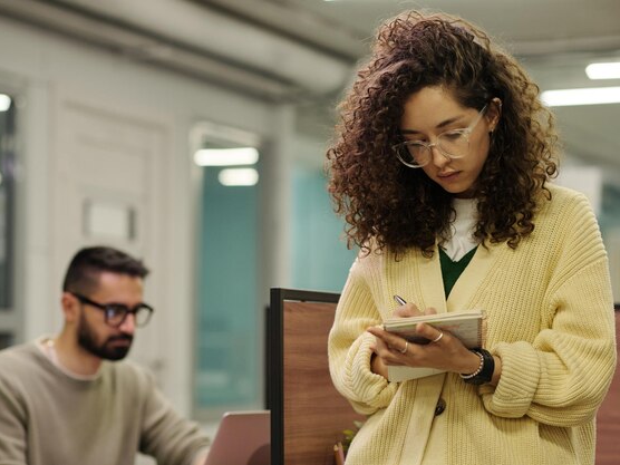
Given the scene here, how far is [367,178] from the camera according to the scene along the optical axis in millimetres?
1781

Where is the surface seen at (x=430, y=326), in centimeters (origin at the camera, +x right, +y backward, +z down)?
(17, -151, 13)

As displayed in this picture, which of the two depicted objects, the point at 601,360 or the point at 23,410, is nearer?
the point at 601,360

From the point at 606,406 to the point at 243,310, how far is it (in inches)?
191

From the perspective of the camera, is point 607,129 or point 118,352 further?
point 607,129

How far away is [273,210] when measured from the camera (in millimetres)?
7574

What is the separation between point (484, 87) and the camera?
1687mm

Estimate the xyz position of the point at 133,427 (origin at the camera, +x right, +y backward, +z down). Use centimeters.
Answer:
(-55, -343, 61)

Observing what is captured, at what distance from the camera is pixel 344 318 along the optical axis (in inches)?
72.4

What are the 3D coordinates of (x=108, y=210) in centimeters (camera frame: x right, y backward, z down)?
(-110, -600, -12)

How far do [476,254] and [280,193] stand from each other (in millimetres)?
5935

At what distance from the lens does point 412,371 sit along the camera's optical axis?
164cm

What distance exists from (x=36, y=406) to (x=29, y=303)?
2.24 m

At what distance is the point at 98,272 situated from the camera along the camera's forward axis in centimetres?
346

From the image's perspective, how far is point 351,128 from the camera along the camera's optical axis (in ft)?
5.95

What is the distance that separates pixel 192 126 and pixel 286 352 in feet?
15.5

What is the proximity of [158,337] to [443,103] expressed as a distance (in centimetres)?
494

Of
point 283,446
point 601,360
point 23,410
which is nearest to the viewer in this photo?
point 601,360

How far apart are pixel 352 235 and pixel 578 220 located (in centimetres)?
38

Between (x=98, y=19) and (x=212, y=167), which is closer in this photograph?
(x=98, y=19)

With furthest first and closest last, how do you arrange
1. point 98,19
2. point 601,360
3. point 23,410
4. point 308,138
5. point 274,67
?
point 308,138 → point 274,67 → point 98,19 → point 23,410 → point 601,360

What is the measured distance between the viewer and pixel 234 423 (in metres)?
2.54

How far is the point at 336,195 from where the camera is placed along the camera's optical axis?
1.84 m
